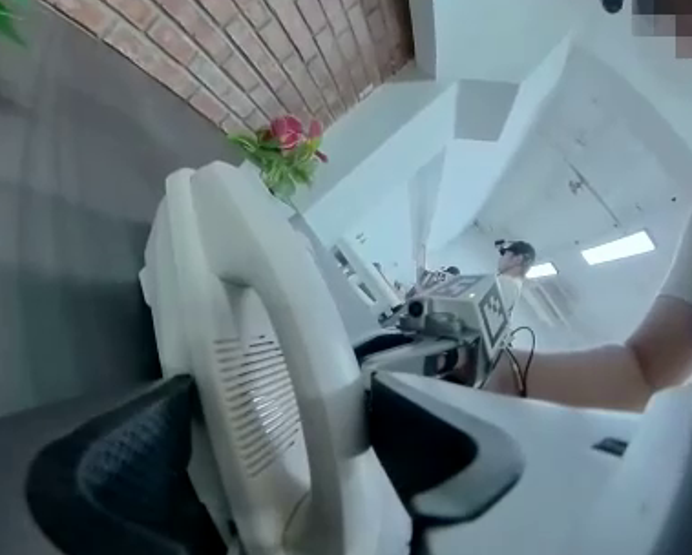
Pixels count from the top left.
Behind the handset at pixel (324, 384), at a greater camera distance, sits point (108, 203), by 0.038 meters.
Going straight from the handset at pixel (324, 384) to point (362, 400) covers 0.021 meters.
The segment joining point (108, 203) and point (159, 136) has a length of 0.200 meters.
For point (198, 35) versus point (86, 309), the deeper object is point (198, 35).
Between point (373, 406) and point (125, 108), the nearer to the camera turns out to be point (373, 406).
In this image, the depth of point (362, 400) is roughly 0.111 meters.
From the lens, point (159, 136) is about 0.270 meters away.
